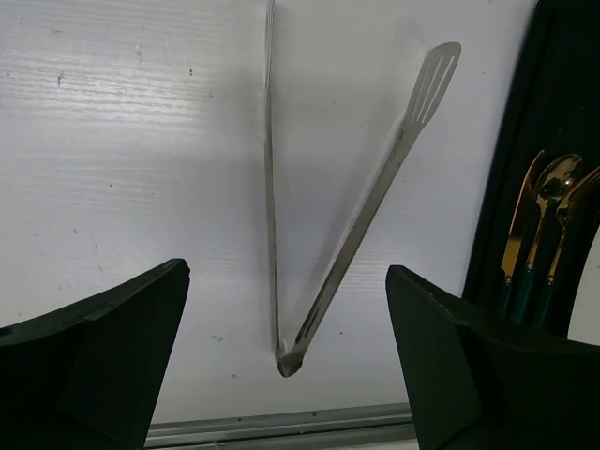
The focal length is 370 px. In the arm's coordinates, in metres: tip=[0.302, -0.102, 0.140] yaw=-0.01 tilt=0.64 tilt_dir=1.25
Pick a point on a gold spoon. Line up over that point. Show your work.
Gold spoon: at (559, 177)
Where the gripper would land: (253, 205)
Error right in the picture ≈ 0.253 m
Error up in the picture ≈ 0.017 m
Picture right, in the arm's axes = (cos(yaw), sin(yaw)) = (cos(-0.01), sin(-0.01)) = (1.000, -0.010)
Picture up, in the arm's axes = (-sin(yaw), cos(yaw)) = (0.010, 1.000)
Move = error right × picture right + error up × picture up = 0.253 × (1.000, -0.010) + 0.017 × (0.010, 1.000) = (0.253, 0.014) m
Goal = tip + move = (0.302, -0.102) + (0.253, 0.014) = (0.555, -0.088) m
Distance to move = √(0.253² + 0.014²) = 0.253 m
Lined up before moving (within 0.02 m)? 0.253 ≥ 0.02, so no
